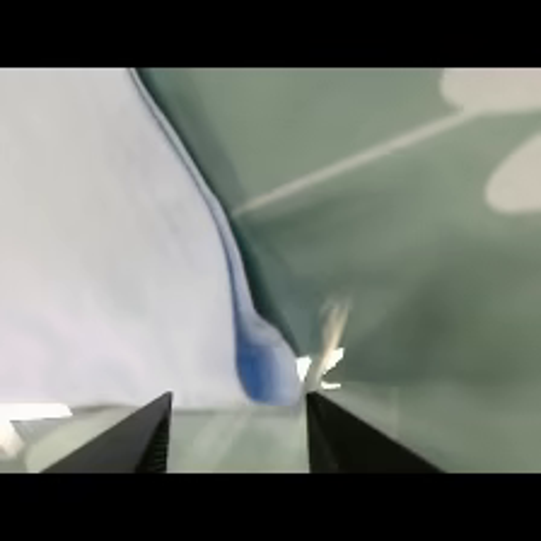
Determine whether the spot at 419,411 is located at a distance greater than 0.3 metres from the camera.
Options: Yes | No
No

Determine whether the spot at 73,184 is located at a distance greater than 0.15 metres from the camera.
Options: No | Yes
Yes

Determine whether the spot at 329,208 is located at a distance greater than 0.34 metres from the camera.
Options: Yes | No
No

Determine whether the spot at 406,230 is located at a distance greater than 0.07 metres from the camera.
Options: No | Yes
Yes

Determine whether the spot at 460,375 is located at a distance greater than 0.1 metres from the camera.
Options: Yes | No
Yes

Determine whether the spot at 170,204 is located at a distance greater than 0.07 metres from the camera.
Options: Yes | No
Yes

